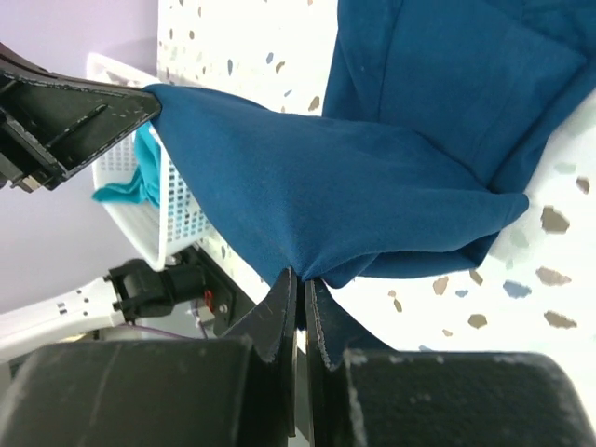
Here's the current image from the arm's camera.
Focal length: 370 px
camera to the spot at pixel (327, 166) distance pls
In mm, please. 186 mm
Let me know the depth of the spot at pixel (476, 29). In mm, please. 245 mm
Which would the camera see as farther away: the spot at pixel (1, 263) or the spot at pixel (280, 48)? the spot at pixel (1, 263)
Straight-line distance, the spot at pixel (327, 166) to the spot at pixel (280, 48) in mm? 288 mm
Report the depth value at the spot at pixel (565, 233). In mm, please. 238 mm
I want to know how far the spot at pixel (447, 406) is from the camera. In mm, please. 30 mm
